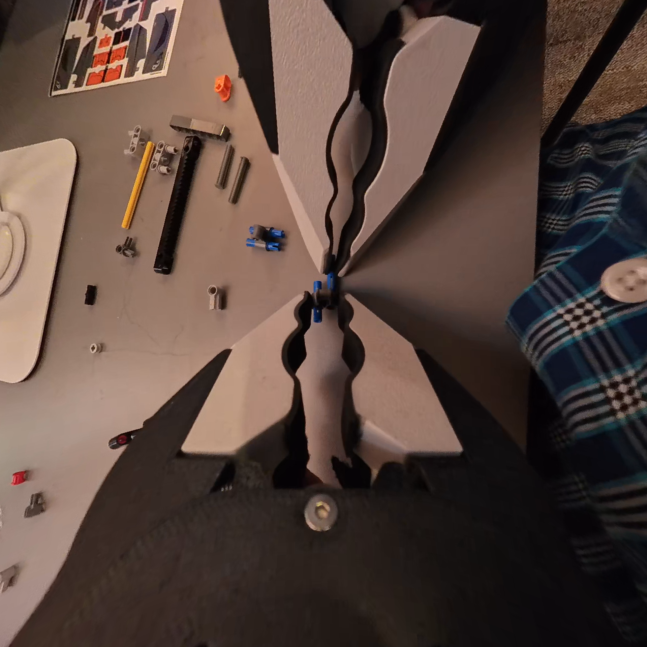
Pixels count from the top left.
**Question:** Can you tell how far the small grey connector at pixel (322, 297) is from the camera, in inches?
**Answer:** 5.6

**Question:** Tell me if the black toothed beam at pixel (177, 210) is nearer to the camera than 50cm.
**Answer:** yep

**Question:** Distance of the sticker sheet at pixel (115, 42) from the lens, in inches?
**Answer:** 9.8

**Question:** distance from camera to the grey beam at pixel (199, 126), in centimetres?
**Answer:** 19.5

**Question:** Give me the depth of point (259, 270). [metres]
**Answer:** 0.174

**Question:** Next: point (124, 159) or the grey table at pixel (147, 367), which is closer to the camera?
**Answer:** grey table at pixel (147, 367)

